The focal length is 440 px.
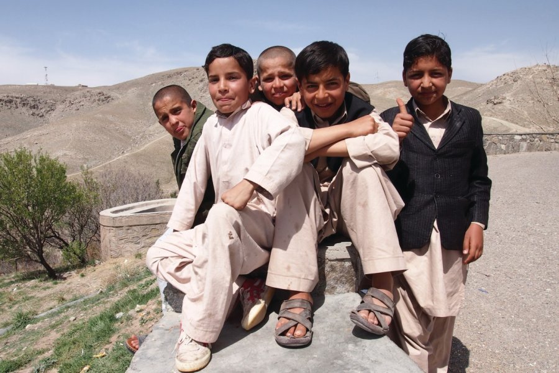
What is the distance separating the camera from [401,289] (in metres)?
2.41

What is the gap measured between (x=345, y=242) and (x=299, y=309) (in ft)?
2.22

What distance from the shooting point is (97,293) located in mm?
8703

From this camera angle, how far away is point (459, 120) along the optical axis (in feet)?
7.77

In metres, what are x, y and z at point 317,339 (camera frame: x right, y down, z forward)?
(0.17, 0.71, 2.03)

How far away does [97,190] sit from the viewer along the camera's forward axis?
15633mm

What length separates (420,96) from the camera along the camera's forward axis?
2.39 metres

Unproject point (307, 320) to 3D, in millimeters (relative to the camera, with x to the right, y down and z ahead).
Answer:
(127, 616, 2004)

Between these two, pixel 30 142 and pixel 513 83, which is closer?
pixel 513 83

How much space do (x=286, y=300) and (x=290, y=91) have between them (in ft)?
5.25

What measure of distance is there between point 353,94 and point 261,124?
0.70 meters

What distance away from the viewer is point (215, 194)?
8.60 feet

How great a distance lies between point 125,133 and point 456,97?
3183 cm

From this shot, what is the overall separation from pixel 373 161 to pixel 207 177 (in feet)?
3.11

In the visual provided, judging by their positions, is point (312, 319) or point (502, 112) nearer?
point (312, 319)

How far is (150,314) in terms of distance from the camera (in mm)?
4797

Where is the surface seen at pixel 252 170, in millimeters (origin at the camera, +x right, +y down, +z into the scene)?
(-122, -72, 1972)

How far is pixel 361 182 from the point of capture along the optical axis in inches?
82.0

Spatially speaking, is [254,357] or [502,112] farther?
[502,112]

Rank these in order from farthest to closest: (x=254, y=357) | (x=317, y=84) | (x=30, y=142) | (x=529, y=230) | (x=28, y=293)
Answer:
(x=30, y=142), (x=28, y=293), (x=529, y=230), (x=317, y=84), (x=254, y=357)

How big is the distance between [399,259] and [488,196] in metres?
0.73

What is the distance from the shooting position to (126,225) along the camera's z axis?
1074 cm

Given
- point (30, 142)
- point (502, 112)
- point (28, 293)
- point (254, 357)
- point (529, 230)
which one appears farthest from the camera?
point (30, 142)
